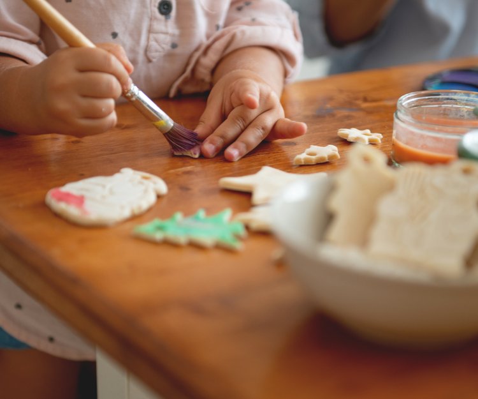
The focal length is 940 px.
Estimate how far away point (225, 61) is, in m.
0.81
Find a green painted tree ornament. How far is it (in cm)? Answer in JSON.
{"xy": [195, 230], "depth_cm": 52.8}
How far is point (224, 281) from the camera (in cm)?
48.9
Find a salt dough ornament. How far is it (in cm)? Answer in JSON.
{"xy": [106, 197], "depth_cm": 56.1}
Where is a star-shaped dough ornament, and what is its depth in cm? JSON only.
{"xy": [264, 182], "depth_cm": 58.6}
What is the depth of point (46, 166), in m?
0.63
